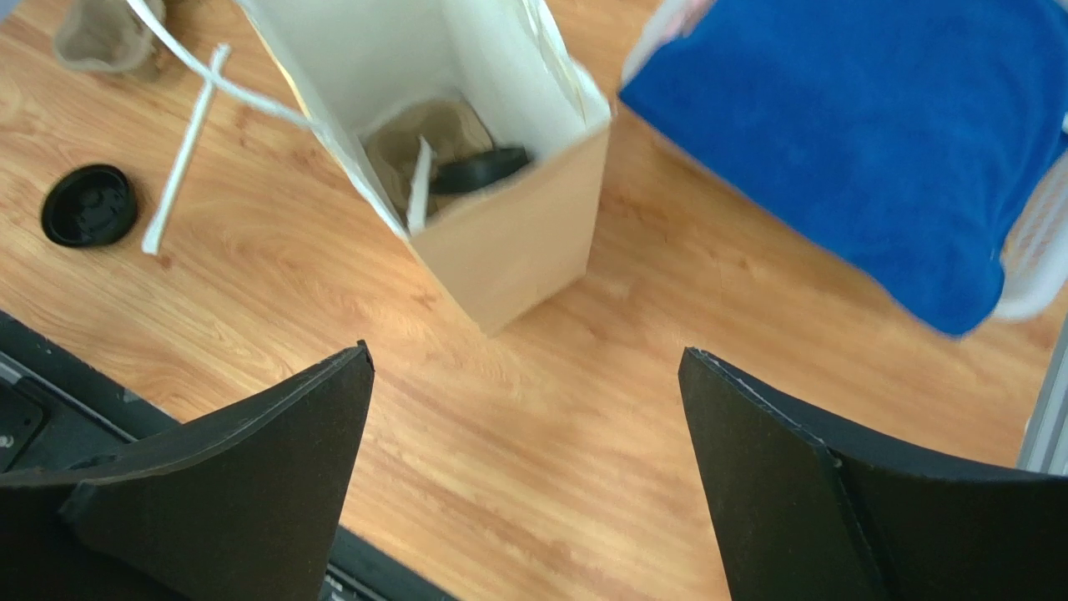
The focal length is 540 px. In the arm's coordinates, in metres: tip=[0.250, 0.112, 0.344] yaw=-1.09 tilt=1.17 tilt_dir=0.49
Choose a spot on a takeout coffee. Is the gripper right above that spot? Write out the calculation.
Takeout coffee: pixel (482, 169)
Spot straight below the gripper: (541, 425)
Offset right in the image: about -0.040 m
Offset up in the image: about 0.174 m
Image right, in the arm's axes = (cos(yaw), sin(yaw)) = (cos(-1.09), sin(-1.09)) = (0.462, -0.887)
Image up, in the arm's axes = (-sin(yaw), cos(yaw)) = (0.887, 0.462)
Move = offset right * image right + offset up * image up = -0.040 * (0.462, -0.887) + 0.174 * (0.887, 0.462) = (0.136, 0.116) m
Target = tip + move = (0.250, 0.112) + (0.136, 0.116) = (0.386, 0.228) m
Length of the move = sqrt(0.136^2 + 0.116^2) = 0.179 m
Lined up (within 0.02 m)? 0.179 >= 0.02, so no
